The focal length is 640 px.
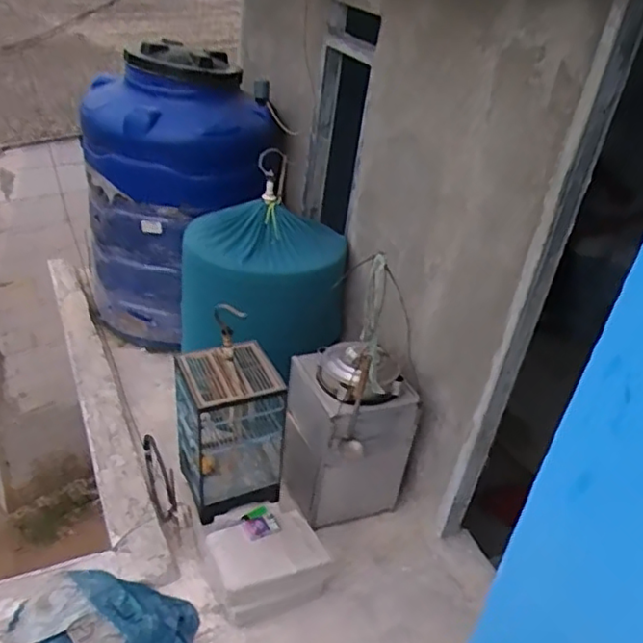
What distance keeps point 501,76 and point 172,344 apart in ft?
5.166

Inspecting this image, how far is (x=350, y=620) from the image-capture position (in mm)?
1660

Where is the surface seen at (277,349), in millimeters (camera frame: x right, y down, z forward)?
(-138, 89, 2005)

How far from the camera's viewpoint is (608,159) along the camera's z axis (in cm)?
151.6

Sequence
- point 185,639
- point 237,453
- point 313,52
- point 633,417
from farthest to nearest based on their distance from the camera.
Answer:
point 313,52 > point 237,453 > point 185,639 > point 633,417

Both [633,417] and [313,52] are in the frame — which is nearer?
[633,417]

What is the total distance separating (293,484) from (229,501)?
243mm

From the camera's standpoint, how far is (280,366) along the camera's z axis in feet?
6.623

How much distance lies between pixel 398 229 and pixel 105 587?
1.313m

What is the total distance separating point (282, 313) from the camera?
196.9cm

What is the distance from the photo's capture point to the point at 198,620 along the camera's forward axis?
1.656m

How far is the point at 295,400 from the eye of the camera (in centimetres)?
191.5

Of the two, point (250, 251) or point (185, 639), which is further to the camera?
point (250, 251)

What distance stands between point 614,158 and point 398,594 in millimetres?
1277

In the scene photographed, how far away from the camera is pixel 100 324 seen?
2658mm

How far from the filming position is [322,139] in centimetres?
257.3

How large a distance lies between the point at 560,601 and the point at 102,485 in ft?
5.218

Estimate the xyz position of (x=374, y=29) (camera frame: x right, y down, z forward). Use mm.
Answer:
(189, -1034, 2256)

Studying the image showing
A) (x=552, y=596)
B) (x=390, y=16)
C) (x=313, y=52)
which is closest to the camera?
(x=552, y=596)

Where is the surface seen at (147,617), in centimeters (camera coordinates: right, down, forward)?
(-42.8, 72.9, 157.0)

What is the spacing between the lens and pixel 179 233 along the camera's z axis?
2334mm

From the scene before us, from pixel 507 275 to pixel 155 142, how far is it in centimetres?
146.6

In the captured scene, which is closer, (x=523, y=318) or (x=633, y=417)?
(x=633, y=417)
